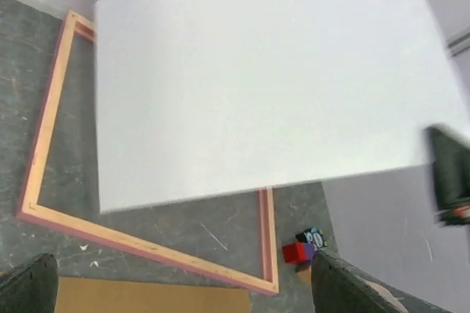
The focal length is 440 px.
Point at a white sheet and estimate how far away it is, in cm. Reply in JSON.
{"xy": [278, 79], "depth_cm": 50.2}
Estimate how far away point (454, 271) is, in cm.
79.7
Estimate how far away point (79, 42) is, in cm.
65.7
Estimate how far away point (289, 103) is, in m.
0.487
